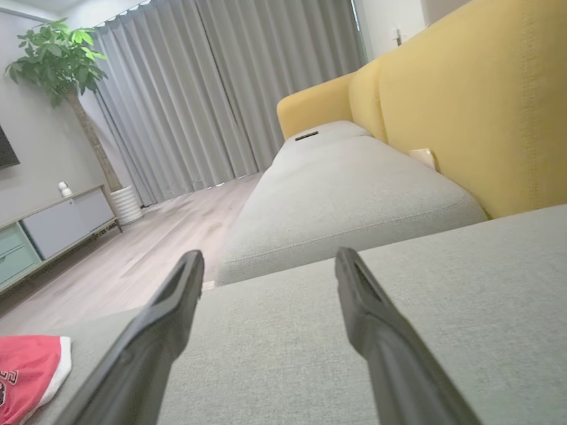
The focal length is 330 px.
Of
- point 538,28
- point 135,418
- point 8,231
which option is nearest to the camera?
point 135,418

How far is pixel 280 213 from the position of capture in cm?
77.1

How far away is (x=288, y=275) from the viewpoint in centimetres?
44.9

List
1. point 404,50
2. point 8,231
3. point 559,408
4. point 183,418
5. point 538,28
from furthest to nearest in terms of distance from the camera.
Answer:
point 8,231, point 404,50, point 538,28, point 183,418, point 559,408

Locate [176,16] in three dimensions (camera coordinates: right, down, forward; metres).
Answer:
(-1.129, -2.059, 3.470)

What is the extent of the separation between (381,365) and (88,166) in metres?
3.898

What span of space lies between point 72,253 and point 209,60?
7.950 ft

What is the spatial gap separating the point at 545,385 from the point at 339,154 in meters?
1.050

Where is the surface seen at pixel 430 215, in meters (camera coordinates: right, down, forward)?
(0.270, 0.007, 0.616)

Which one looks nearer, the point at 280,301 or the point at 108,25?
the point at 280,301

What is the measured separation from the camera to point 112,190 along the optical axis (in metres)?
3.351

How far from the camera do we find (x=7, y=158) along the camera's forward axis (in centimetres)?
238.6

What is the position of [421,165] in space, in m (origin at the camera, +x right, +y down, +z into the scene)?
(0.349, -0.118, 0.856)

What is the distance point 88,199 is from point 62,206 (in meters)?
0.302

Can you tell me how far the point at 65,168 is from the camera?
9.970ft

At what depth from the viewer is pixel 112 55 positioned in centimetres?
362.0

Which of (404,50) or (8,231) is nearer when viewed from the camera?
(404,50)

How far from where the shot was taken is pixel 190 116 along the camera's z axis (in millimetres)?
3773

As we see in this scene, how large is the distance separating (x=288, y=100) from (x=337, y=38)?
1.084 m

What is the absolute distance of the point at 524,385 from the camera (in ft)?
0.665

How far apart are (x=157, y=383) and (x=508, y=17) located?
651mm

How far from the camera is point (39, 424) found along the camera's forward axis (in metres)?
0.291

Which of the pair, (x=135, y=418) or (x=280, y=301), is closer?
(x=135, y=418)
